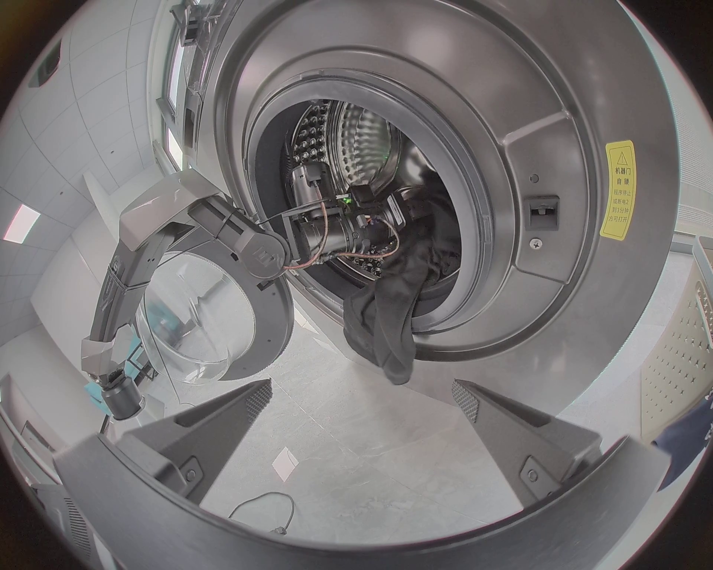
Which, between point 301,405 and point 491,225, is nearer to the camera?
point 491,225

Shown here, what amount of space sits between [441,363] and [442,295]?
0.376 feet

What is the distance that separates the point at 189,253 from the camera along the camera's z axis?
293 mm

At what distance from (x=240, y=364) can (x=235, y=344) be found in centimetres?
11.1

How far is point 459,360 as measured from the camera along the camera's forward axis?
0.235 m

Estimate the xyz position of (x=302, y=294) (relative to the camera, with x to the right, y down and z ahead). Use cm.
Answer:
(-12.1, 2.2, 42.7)

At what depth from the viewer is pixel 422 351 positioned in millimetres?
290

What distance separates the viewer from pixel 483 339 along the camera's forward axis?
187 millimetres

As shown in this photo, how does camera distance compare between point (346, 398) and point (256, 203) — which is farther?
point (346, 398)

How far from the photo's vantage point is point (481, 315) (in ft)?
0.556

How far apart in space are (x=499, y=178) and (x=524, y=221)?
0.032 m

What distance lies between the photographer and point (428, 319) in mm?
223

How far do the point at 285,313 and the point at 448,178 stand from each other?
0.385m

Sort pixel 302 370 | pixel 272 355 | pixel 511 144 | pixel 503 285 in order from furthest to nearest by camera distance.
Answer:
pixel 302 370 → pixel 272 355 → pixel 503 285 → pixel 511 144

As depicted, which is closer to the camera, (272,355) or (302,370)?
(272,355)

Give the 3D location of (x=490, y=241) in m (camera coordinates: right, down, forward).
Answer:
(0.092, -0.030, 0.116)

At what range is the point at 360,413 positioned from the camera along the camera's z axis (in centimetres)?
49.4

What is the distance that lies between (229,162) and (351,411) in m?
0.657

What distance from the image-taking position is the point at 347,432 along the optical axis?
462 millimetres

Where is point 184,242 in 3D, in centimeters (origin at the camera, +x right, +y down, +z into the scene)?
(-31.8, -7.8, 27.8)

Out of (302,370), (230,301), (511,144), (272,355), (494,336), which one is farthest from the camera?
(302,370)

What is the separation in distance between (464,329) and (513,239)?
124 mm

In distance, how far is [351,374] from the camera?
0.616 m
